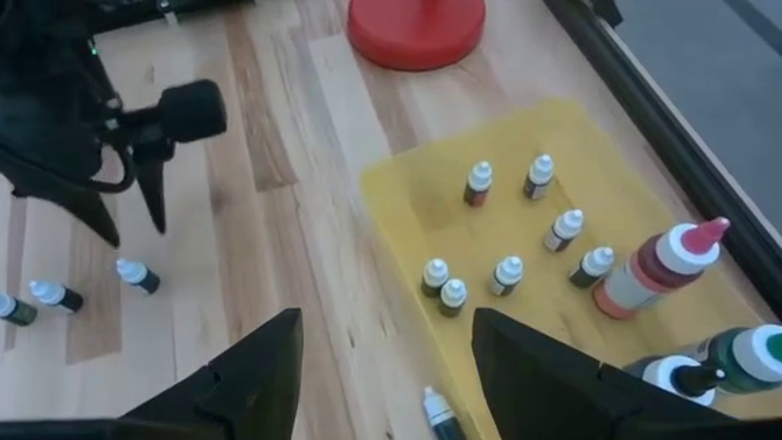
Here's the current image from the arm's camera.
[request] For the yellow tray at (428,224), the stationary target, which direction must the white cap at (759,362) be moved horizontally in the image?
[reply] Left.
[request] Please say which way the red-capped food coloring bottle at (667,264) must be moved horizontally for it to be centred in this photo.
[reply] Left.
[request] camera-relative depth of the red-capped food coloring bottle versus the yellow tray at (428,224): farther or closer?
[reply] Closer.
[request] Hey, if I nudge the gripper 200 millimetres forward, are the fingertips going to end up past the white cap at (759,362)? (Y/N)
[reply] Y.
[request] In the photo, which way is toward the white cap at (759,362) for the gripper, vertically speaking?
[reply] Down.
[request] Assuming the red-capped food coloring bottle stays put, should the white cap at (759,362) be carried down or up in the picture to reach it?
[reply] Up.
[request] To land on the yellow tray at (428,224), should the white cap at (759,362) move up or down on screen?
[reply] Up.
